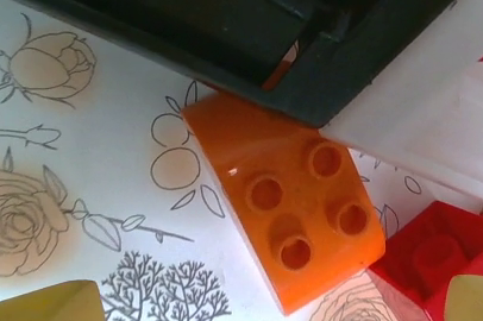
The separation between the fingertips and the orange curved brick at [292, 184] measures 3 cm.
